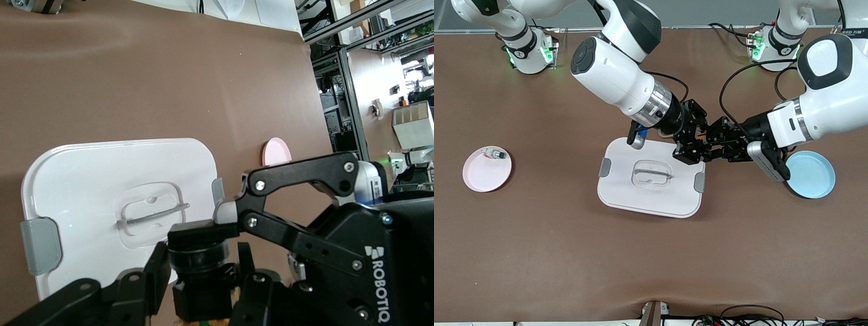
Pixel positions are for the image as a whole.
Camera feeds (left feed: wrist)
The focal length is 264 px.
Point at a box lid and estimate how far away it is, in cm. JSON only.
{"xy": [88, 176], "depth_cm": 35.9}
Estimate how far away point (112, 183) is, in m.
0.381
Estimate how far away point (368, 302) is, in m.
0.130
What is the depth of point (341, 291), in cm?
13.1
